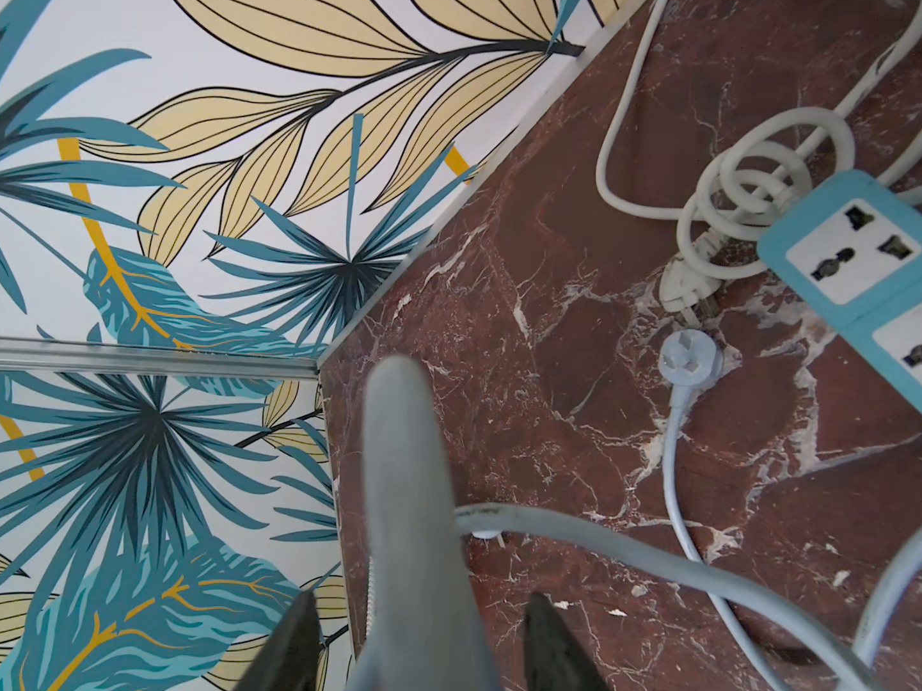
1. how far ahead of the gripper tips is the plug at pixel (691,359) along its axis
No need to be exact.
Still 20 cm.
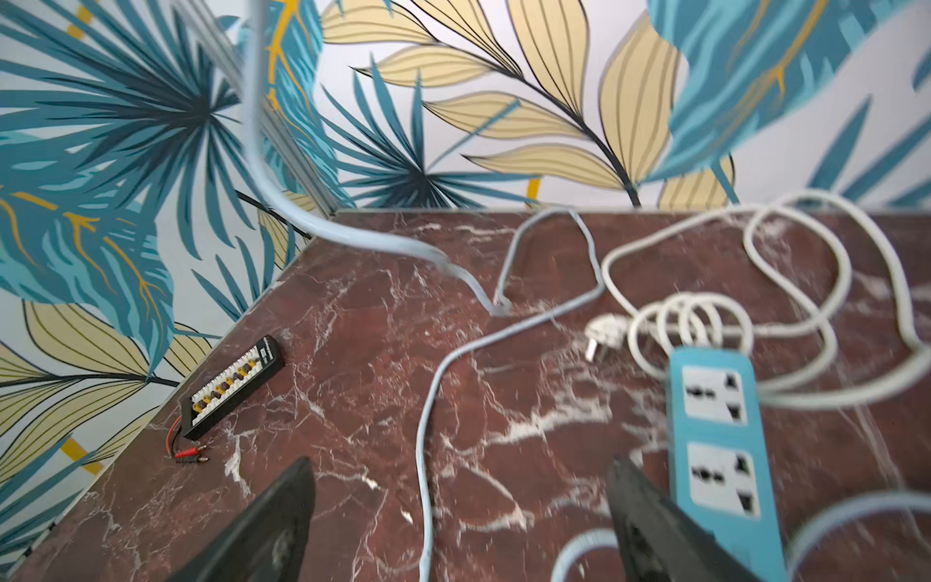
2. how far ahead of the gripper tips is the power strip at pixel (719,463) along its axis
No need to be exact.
Still 8 cm.
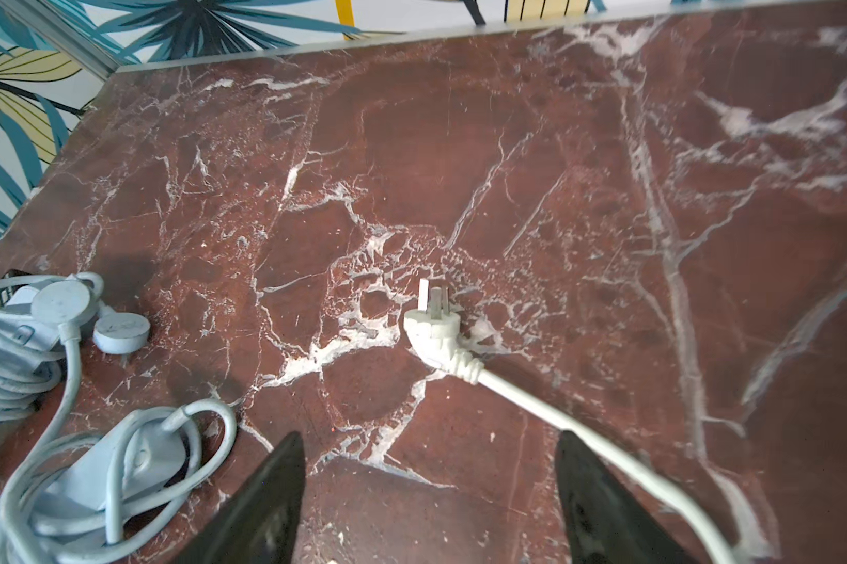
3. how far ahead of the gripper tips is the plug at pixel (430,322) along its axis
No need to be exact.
Still 10 cm.
